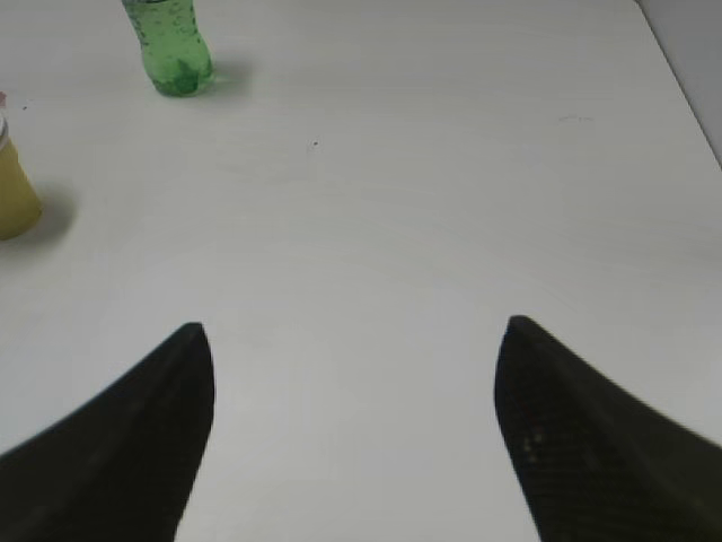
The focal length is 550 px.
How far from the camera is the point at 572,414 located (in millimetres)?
89

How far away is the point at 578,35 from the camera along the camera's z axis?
55.7cm

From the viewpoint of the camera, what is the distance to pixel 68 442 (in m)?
0.074

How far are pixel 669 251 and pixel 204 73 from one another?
0.413m

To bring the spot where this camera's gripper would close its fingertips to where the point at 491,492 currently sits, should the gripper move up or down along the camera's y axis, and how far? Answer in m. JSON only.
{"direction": "down", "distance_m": 0.106}

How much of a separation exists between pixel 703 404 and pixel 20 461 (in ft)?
1.196

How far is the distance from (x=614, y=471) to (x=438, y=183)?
375 mm

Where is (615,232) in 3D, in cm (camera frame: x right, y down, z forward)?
(18.5, -1.4, 40.9)

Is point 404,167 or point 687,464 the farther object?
point 404,167

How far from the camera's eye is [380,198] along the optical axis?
1.417ft

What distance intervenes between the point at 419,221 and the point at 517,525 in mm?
211

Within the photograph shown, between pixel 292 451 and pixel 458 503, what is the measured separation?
3.77 inches

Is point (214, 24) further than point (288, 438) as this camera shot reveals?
Yes

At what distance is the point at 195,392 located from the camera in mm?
106

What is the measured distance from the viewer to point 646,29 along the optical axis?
0.562 metres

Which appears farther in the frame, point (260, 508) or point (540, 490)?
point (260, 508)

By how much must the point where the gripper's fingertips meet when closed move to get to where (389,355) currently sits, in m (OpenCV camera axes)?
(0.018, 0.041, 0.231)

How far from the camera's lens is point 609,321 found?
1.199ft

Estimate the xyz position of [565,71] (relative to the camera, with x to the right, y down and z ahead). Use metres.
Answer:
(0.190, -0.168, 0.524)

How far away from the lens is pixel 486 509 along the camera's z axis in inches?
11.75

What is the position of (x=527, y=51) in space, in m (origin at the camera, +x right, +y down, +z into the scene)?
(0.160, -0.194, 0.543)

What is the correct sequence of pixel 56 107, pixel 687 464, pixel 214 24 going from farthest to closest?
pixel 214 24 > pixel 56 107 > pixel 687 464

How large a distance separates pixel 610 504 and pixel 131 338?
0.340 m

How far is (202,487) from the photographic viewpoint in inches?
12.08

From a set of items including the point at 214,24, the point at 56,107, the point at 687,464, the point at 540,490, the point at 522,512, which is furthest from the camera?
the point at 214,24

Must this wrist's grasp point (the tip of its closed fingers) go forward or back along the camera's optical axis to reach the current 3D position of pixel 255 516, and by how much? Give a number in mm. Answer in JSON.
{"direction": "forward", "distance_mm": 177}

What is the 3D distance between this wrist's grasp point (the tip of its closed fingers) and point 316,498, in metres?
0.214
